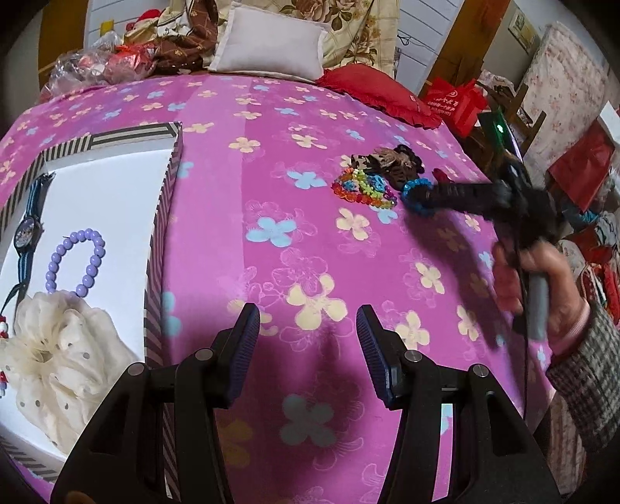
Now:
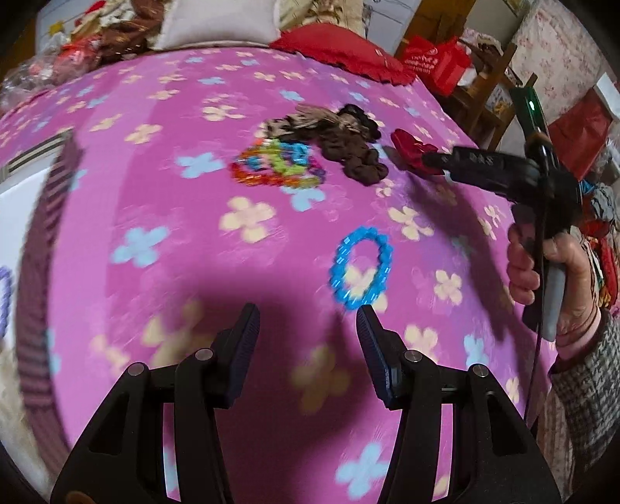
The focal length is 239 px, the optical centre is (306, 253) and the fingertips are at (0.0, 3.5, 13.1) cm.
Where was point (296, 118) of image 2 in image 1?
[378, 158]
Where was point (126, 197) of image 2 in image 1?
[247, 193]
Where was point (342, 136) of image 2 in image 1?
[405, 173]
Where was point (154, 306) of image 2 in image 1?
[294, 276]
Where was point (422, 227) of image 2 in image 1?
[459, 243]
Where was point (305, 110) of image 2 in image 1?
[381, 151]
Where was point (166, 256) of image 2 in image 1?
[299, 241]
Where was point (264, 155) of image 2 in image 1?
[356, 180]
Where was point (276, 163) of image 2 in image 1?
[365, 188]
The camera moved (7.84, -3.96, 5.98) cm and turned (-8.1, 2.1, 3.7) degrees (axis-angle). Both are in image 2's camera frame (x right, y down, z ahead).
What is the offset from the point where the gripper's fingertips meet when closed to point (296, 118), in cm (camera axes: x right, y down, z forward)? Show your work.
Same point in image 1: (378, 158)
Lens distortion: too large to triangulate
Depth ≈ 19.7 cm
Right of the camera ≈ -0.9 cm
Down from the camera ≈ -12.6 cm
Offset = (right, down, depth) - fingertips = (-0.9, -12.6, 19.7) - (0.0, 3.5, 13.1) = (-0.9, -16.1, 6.6) cm
Between the fingers? no
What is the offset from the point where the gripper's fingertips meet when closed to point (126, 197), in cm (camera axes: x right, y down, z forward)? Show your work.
Same point in image 1: (247, 193)
Lens distortion: too large to triangulate
Depth ≈ 15.1 cm
Right of the camera ≈ -14.7 cm
Down from the camera ≈ -4.6 cm
Offset = (right, down, depth) - fingertips = (-14.7, -4.6, 15.1) - (0.0, 3.5, 13.1) = (-14.7, -8.1, 2.0) cm
Between the fingers? no
